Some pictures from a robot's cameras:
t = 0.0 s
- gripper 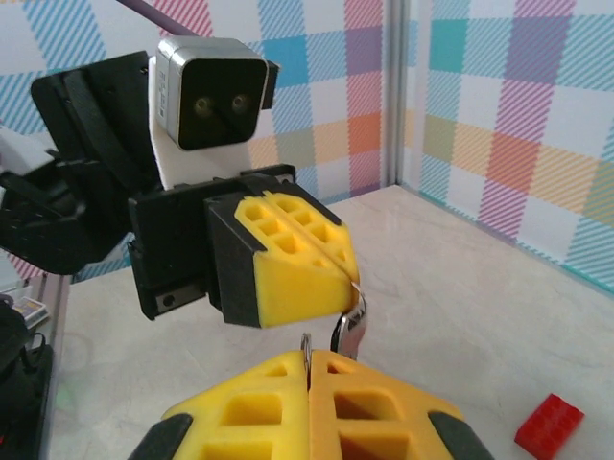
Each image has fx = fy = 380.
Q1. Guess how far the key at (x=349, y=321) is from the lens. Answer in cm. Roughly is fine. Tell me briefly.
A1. Estimated at 15 cm.

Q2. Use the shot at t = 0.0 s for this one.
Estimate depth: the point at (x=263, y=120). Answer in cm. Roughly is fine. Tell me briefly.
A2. It's 75 cm away.

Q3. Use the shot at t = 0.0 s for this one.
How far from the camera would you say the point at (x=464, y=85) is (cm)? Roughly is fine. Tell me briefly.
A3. That's 68 cm.

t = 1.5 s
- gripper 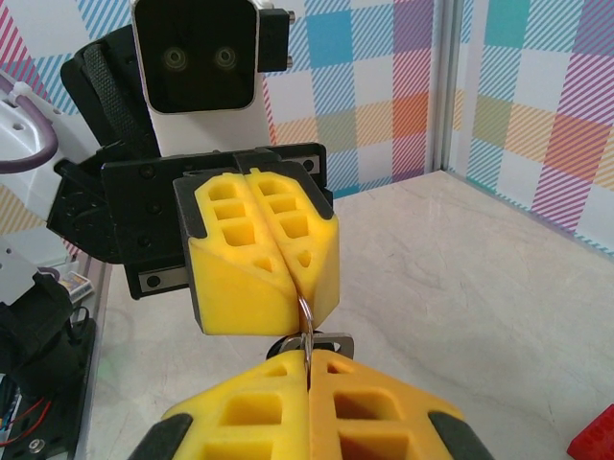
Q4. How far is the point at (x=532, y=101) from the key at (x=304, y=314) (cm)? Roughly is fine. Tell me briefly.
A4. My estimate is 69 cm.

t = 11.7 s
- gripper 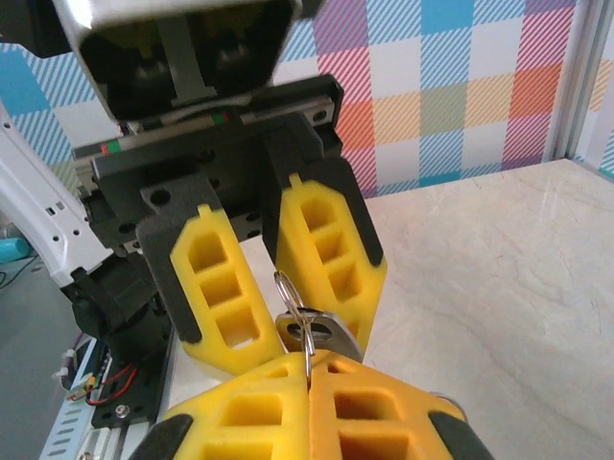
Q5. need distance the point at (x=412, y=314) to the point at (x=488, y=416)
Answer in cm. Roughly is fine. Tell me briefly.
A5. approx 14 cm

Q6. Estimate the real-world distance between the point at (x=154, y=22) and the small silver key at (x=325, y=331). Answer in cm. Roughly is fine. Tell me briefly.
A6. I get 9 cm.

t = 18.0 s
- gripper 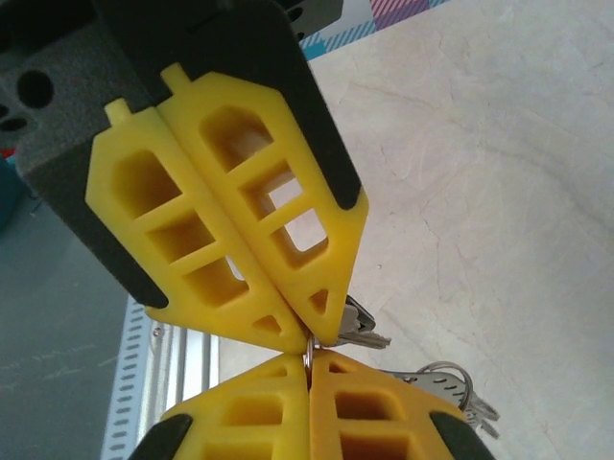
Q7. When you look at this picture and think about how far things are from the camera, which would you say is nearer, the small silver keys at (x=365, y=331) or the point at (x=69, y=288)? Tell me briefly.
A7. That's the small silver keys at (x=365, y=331).

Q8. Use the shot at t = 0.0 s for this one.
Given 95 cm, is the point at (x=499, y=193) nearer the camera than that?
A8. yes

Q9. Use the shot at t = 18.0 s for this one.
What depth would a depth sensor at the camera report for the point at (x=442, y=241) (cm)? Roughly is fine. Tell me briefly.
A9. That's 35 cm.

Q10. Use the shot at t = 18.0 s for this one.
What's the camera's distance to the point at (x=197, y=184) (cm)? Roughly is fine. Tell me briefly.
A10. I'd say 7 cm.

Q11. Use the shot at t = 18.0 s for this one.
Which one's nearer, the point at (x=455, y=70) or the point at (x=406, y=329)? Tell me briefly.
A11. The point at (x=406, y=329), it seems.

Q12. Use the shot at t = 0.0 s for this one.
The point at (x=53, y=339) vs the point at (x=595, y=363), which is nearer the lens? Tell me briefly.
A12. The point at (x=595, y=363) is the nearer one.

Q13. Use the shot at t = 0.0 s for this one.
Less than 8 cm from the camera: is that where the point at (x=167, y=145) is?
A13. no

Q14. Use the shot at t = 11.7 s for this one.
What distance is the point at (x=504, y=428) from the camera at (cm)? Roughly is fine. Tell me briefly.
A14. The point at (x=504, y=428) sits about 33 cm away.

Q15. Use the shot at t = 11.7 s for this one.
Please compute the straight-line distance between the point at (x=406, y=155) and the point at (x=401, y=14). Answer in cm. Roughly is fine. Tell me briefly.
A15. It comes to 24 cm.

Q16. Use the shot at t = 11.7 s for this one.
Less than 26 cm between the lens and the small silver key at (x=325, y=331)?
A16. yes

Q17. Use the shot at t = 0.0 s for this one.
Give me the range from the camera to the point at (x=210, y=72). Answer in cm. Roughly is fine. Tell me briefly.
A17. Looks like 15 cm.

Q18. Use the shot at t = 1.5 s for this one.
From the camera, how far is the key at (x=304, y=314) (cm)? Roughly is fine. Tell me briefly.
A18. 10 cm.

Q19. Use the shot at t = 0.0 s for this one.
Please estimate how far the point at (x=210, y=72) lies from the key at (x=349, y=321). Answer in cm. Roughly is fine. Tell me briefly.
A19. Best guess: 11 cm.

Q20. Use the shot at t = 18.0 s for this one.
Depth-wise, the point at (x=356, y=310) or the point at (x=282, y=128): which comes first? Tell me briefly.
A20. I'd say the point at (x=282, y=128).

